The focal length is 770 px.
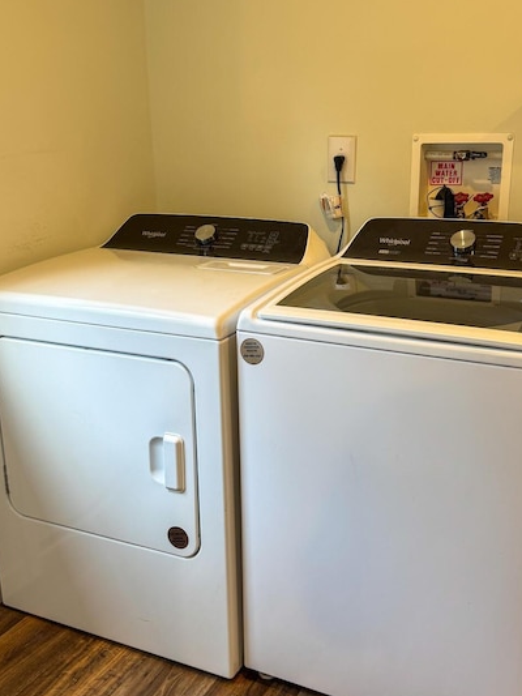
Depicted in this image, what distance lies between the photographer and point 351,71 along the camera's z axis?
203 cm

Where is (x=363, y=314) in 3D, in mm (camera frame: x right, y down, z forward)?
(198, -65, 1490)

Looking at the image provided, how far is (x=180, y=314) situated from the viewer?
5.06 ft

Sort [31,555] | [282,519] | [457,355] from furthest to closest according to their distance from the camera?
[31,555], [282,519], [457,355]

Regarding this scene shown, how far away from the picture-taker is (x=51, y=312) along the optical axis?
168 cm

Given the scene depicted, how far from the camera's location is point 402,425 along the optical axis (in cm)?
141

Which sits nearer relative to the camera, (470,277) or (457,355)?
(457,355)

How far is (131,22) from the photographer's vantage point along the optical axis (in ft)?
7.31

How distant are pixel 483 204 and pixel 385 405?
803 millimetres

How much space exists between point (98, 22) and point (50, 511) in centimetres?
129

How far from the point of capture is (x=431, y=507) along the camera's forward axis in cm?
143

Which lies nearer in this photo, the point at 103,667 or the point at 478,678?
the point at 478,678

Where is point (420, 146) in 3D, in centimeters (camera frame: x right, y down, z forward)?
(42, -52, 200)

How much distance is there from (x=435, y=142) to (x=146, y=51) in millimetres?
917

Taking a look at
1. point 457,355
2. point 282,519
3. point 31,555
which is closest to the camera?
point 457,355

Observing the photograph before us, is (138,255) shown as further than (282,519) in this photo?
Yes

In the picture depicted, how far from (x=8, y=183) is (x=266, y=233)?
645 mm

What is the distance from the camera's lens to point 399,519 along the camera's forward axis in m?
1.47

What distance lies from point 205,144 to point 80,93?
1.29 ft

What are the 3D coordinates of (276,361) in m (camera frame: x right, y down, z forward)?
(0.03, 0.03, 1.50)

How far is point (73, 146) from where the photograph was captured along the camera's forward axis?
6.83 ft

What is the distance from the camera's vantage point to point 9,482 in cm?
189

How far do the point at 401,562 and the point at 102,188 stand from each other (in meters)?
1.33
